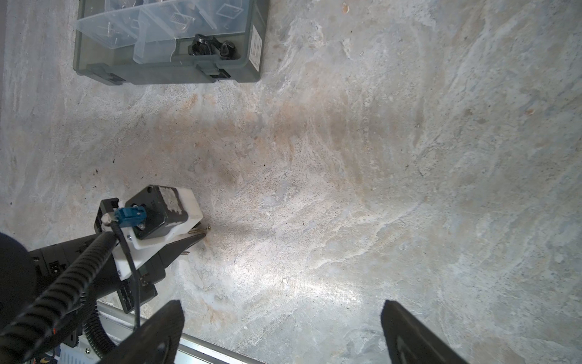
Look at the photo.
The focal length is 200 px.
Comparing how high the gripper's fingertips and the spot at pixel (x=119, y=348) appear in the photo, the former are higher.
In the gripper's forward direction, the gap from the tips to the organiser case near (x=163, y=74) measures 25.5 centimetres.
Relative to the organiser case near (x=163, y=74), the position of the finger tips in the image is lower.
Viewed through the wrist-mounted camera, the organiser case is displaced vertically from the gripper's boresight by 10.1 centimetres up.
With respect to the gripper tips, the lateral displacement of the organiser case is 15.5 centimetres left.
